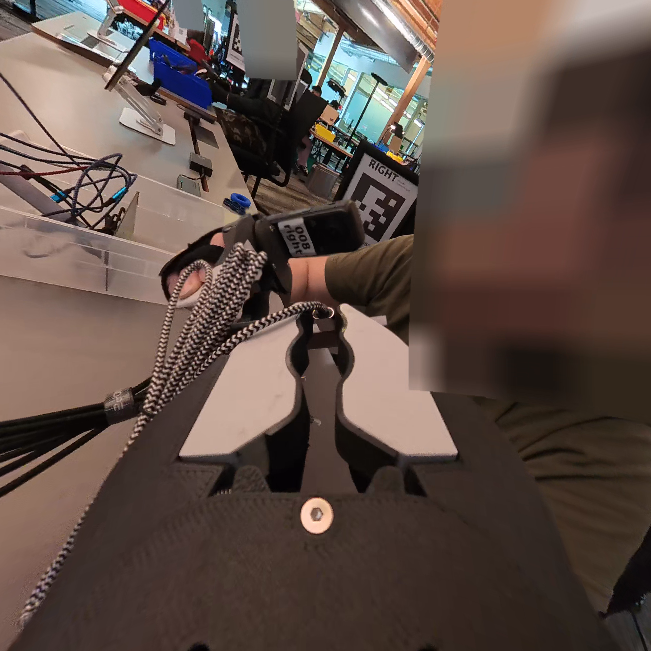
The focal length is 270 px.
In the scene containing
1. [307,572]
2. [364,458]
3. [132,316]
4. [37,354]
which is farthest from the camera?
[132,316]

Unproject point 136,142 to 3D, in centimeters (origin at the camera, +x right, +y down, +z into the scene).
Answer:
(-60.3, -58.2, 86.9)

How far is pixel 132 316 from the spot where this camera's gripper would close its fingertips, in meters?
0.357

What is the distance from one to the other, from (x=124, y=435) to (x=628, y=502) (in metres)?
0.469

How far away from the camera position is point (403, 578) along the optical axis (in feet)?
0.140

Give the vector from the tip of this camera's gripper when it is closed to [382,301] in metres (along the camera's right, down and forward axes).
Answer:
(0.099, -0.032, 0.332)

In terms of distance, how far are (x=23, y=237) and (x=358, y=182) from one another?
2.524 ft

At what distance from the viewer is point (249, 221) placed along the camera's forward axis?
0.226 meters

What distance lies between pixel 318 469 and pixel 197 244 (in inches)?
11.76

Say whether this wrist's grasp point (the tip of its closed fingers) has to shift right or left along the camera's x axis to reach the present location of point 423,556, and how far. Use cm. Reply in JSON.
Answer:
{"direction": "right", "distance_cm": 1.7}

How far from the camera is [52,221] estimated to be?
0.299m

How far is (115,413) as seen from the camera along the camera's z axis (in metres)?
0.139

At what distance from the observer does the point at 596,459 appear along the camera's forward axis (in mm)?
247

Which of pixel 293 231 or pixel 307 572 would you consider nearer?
pixel 307 572

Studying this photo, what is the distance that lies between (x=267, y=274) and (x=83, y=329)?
0.266 m

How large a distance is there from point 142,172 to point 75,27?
161.7 cm

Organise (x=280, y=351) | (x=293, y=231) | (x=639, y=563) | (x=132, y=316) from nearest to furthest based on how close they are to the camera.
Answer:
1. (x=280, y=351)
2. (x=293, y=231)
3. (x=132, y=316)
4. (x=639, y=563)

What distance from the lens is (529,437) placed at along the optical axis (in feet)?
0.923

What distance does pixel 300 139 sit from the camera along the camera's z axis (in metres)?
2.003

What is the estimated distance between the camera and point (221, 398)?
0.078 m

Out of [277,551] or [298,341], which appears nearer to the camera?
[277,551]

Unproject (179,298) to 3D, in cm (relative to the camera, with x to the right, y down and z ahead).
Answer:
(-10.4, -1.9, 19.4)

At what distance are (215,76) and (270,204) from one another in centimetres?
131.1

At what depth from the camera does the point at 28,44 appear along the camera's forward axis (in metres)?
1.015

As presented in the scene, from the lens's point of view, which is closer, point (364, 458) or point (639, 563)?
point (364, 458)

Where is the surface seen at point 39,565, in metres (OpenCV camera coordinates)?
(-0.206, 0.173, 0.197)

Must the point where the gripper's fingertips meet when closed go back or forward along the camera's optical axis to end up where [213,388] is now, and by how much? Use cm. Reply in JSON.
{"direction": "back", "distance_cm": 6.3}
